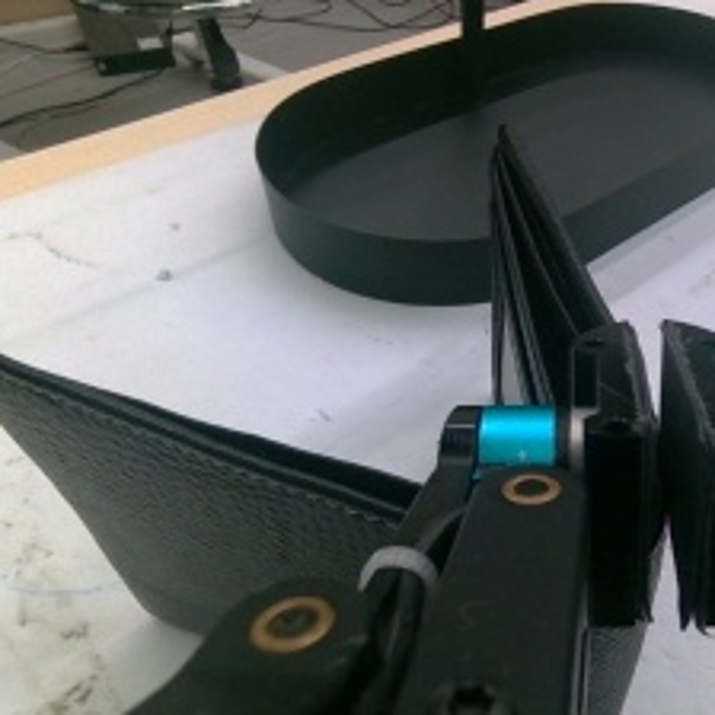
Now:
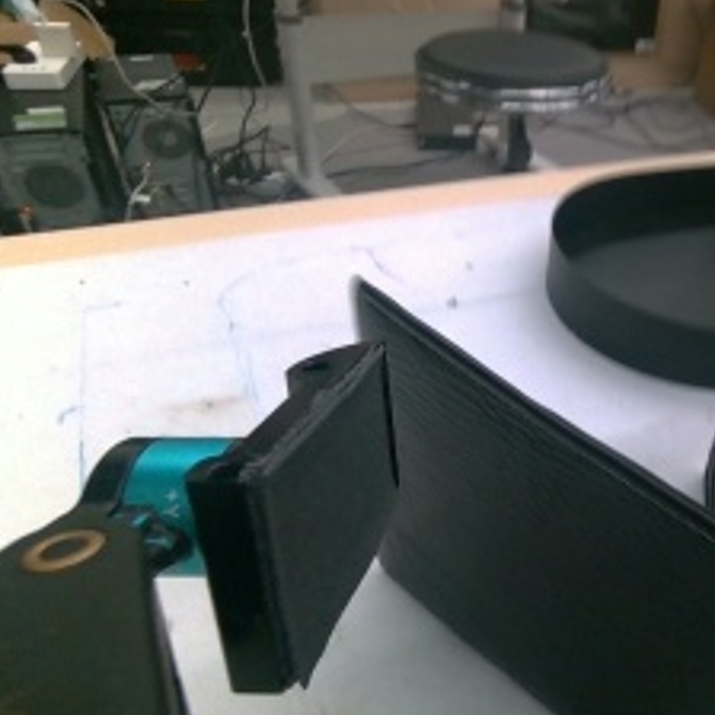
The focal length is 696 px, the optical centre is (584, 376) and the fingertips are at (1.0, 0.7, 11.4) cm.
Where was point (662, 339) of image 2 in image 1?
[414, 264]
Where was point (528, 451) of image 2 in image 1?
[231, 495]
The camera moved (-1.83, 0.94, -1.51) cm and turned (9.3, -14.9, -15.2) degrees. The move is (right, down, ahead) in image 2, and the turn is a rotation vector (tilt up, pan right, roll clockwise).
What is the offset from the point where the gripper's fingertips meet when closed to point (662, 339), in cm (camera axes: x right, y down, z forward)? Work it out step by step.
Same point in image 1: (414, 264)
Lens distortion: small
Without the rotation = (414, 264) rotated by (-9.3, 14.9, 15.2) degrees = (617, 363)
Shift in x = 617 - 662 = -45 px
Pixels from centre = 617 - 584 = 33 px
Depth = (focal length × move right - pixels from centre × move ahead) / shift = (696 × (-1.83) - 33 × (-1.51)) / (-45) = (-1273.68 - (-49.83)) / (-45) = -1223.85 / (-45) = 27.2 cm
Right of the camera = (x - centre x) × depth / focal length = (662 - 584) × 27.2 / 696 = 3.0 cm
Down from the camera = (y - centre y) × depth / focal length = (339 - 376) × 27.2 / 696 = -1.4 cm
Offset = (right, down, depth) - fingertips = (3.0, -1.4, 27.2) - (1.0, 0.7, 11.4) = (2.0, -2.1, 15.8) cm
Between the fingers? no
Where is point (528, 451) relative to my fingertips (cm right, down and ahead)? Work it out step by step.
Same point in image 1: (231, 495)
Lens distortion: small
Without the rotation = (231, 495) rotated by (-9.3, 14.9, 15.2) degrees = (397, 528)
Shift in x = 397 - 528 = -131 px
Pixels from centre = 397 - 584 = -187 px
Depth = (focal length × move right - pixels from centre × move ahead) / shift = (696 × (-1.83) - (-187) × (-1.51)) / (-131) = (-1273.68 - 282.37) / (-131) = -1556.05 / (-131) = 11.9 cm
Right of the camera = (x - centre x) × depth / focal length = (528 - 584) × 11.9 / 696 = -1.0 cm
Down from the camera = (y - centre y) × depth / focal length = (451 - 376) × 11.9 / 696 = 1.3 cm
Offset = (right, down, depth) - fingertips = (-1.0, 1.3, 11.9) - (1.0, 0.7, 11.4) = (-2.0, 0.6, 0.5) cm
Between the fingers? yes
